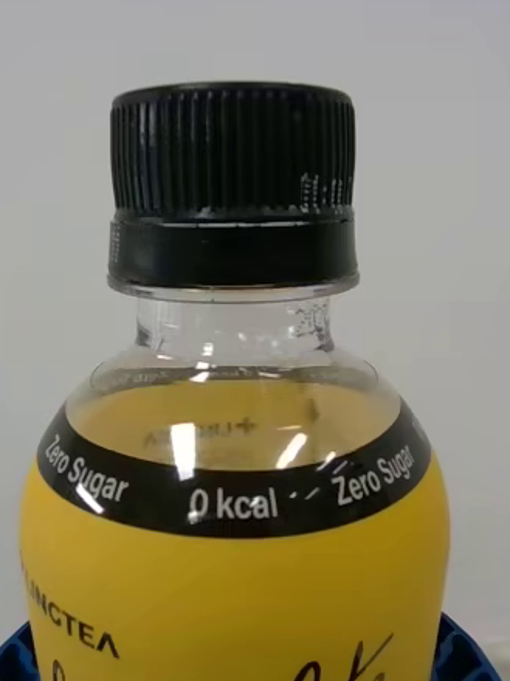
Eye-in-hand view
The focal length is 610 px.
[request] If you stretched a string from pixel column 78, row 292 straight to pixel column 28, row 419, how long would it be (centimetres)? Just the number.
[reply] 8.2
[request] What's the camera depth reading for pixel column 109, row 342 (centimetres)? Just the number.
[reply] 34.6
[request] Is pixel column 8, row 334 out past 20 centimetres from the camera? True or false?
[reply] True.
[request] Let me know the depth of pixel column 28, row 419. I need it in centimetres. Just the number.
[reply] 35.5
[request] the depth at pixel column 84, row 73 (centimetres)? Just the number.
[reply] 34.5
